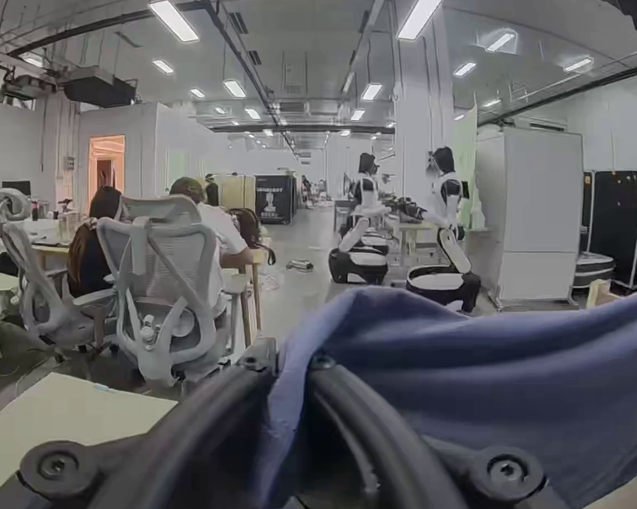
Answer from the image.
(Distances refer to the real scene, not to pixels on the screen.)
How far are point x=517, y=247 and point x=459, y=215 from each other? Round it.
~2 ft
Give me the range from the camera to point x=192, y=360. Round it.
~4 ft
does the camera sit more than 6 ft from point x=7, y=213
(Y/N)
N
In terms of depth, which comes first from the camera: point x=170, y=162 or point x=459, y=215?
point x=459, y=215
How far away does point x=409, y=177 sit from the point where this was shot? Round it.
~18 ft
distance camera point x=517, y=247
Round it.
~9 ft
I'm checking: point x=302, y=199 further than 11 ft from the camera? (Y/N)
Y
